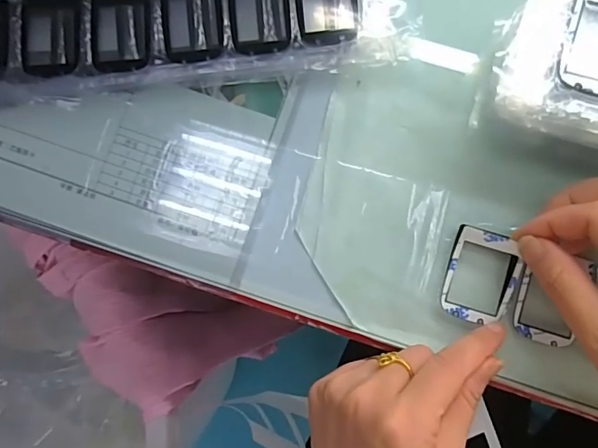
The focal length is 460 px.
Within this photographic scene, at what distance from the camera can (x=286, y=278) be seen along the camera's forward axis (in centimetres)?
27.4

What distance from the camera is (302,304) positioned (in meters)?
0.272

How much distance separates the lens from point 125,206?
0.285 metres

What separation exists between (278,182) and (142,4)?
13.6 cm

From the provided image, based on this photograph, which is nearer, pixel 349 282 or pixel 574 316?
pixel 574 316

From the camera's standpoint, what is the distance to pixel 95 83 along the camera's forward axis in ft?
0.942

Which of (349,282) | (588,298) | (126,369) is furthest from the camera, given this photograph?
(126,369)

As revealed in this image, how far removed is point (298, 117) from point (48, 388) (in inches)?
32.27

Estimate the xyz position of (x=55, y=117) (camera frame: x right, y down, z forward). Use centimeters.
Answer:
(-14.6, -6.5, 29.2)

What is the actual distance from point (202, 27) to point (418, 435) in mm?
251

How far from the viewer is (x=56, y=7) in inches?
11.56

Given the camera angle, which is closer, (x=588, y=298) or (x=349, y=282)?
(x=588, y=298)

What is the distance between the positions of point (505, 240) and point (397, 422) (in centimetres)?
10.9

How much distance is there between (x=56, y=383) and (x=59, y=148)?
73.2 centimetres

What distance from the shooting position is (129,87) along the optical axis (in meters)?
0.287

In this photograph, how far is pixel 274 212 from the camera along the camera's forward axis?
0.913 ft

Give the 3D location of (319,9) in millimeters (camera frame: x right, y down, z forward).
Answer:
(13, -127, 276)

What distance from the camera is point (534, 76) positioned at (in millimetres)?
209

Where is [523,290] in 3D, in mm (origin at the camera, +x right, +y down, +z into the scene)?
(125, 37, 250)

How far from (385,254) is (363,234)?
0.017 m

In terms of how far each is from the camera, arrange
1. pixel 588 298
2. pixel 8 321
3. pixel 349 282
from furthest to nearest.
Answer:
1. pixel 8 321
2. pixel 349 282
3. pixel 588 298

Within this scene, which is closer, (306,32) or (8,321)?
(306,32)

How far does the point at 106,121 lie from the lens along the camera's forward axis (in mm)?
291
